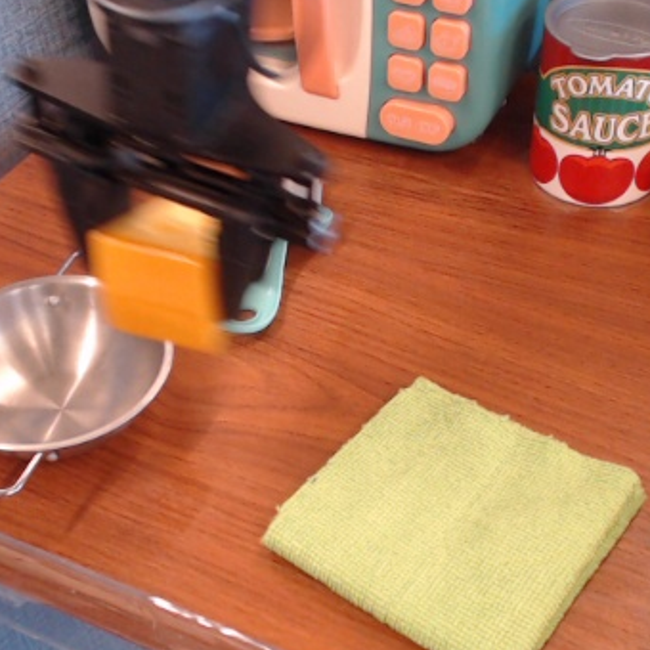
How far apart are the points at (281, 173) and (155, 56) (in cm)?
4.7
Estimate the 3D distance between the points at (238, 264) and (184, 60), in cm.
6.7
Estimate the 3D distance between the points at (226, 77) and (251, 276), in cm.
5.9
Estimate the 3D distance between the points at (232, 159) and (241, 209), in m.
0.015
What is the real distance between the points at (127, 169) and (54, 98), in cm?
3.0
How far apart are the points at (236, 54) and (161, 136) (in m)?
0.032
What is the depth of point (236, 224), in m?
0.342
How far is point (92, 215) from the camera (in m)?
0.366
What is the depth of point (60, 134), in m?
0.355
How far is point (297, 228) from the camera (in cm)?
34.7
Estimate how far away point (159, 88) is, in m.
0.322
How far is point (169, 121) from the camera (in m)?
0.329
